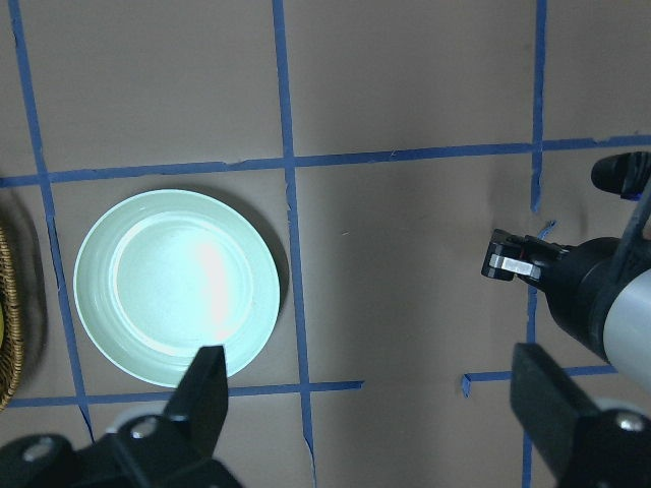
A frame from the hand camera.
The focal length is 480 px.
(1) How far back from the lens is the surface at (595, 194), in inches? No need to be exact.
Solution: ~18 inches
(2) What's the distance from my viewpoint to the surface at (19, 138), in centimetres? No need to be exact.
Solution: ~45 centimetres
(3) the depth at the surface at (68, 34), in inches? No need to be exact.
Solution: ~17 inches
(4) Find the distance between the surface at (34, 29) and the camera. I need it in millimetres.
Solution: ~432 millimetres
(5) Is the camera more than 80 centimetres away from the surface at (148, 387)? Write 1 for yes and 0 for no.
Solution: 0
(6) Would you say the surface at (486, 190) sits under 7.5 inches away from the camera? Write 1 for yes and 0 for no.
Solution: 0
